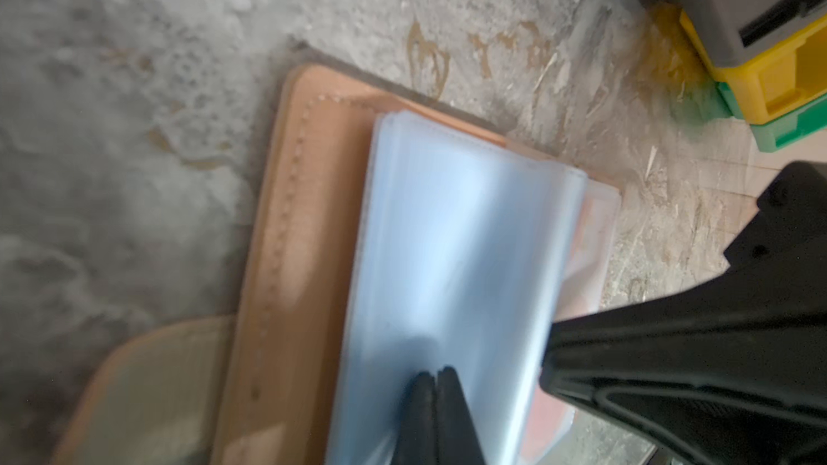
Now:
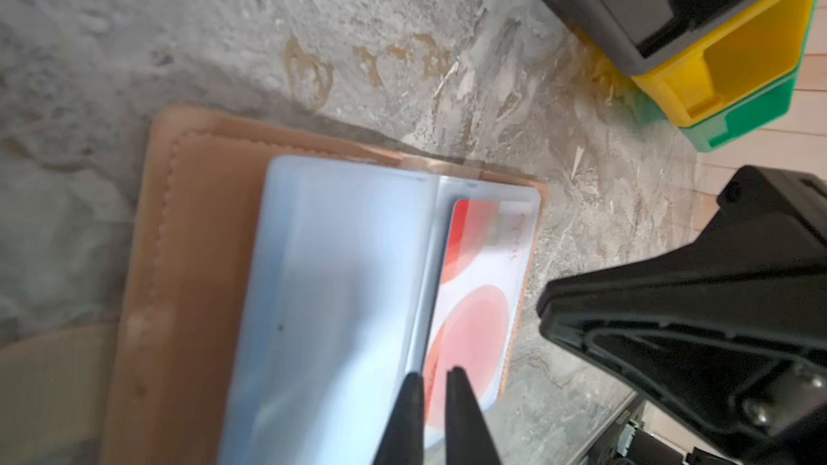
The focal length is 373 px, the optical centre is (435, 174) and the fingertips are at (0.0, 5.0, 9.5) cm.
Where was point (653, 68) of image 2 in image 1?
[749, 58]
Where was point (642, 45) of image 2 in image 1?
[744, 32]
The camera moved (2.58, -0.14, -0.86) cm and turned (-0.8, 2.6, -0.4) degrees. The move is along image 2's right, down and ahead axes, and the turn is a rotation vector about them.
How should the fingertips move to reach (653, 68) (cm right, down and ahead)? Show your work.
Match in image 1: (749, 58)
Lens distortion: small
Without the rotation = (749, 58) rotated by (0.8, -2.6, 0.4) degrees = (723, 59)
Shift in x = 723 − 653 = 70 px
Pixels from centre = 723 − 435 = 288 px
Depth = (focal length × move right − pixels from centre × move ahead) ÷ shift = (373 × 2.58 − 288 × (-0.86)) ÷ 70 = (962.34 − (-247.68)) ÷ 70 = 1210.02 ÷ 70 = 17.3 cm
Right of the camera ≈ 10.1 cm
Down from the camera ≈ -4.6 cm
Offset = (right, down, depth) − fingertips = (10.1, -4.6, 17.3) − (0.0, 5.0, 9.5) = (10.1, -9.6, 7.8) cm
Would closing now pinch that exact spot? no
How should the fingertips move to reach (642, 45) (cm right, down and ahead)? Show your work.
Match in image 1: (744, 32)
Lens distortion: small
Without the rotation = (744, 32) rotated by (0.8, -2.6, 0.4) degrees = (719, 33)
Shift in x = 719 − 642 = 77 px
Pixels from centre = 719 − 435 = 284 px
Depth = (focal length × move right − pixels from centre × move ahead) ÷ shift = (373 × 2.58 − 284 × (-0.86)) ÷ 77 = (962.34 − (-244.24)) ÷ 77 = 1206.58 ÷ 77 = 15.7 cm
Right of the camera ≈ 8.7 cm
Down from the camera ≈ -5.1 cm
Offset = (right, down, depth) − fingertips = (8.7, -5.1, 15.7) − (0.0, 5.0, 9.5) = (8.7, -10.1, 6.2) cm
Would closing now pinch that exact spot? no
